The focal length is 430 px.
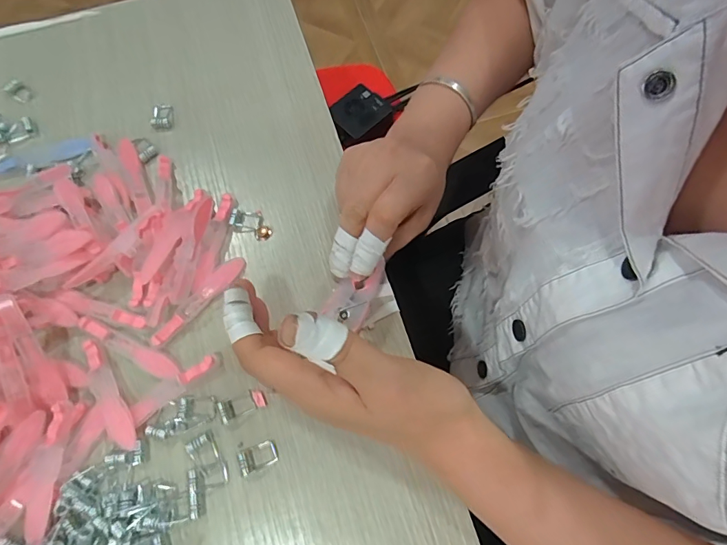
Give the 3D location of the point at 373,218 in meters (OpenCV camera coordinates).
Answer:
(0.006, -0.031, 0.245)

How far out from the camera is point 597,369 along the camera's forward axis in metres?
0.21

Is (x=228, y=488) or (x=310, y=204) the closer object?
(x=228, y=488)

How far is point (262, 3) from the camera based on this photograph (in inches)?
15.57

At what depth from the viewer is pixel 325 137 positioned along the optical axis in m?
0.34

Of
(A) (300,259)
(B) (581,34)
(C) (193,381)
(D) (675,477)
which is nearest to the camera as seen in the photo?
(D) (675,477)

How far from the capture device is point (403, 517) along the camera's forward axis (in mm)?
247

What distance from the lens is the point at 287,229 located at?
0.31m

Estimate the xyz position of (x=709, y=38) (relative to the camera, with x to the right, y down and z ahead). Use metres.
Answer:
(0.121, -0.082, 0.149)

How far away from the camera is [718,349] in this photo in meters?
0.17

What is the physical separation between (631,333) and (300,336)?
0.15 m

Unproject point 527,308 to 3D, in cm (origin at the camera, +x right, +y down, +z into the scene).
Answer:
(10.2, 2.2, 26.5)

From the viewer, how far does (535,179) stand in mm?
242

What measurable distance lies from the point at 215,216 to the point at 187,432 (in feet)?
0.47

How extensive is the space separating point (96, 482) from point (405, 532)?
184 millimetres

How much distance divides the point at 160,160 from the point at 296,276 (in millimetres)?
139

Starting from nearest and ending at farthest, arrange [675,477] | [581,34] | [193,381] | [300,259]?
[675,477] < [581,34] < [193,381] < [300,259]

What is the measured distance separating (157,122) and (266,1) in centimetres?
16.3

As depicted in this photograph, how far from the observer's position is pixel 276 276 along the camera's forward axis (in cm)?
29.6

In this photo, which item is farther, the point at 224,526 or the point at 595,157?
the point at 224,526

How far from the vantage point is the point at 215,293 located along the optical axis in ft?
0.95

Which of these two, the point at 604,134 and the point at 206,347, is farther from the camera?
the point at 206,347

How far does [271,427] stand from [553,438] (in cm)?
19.5
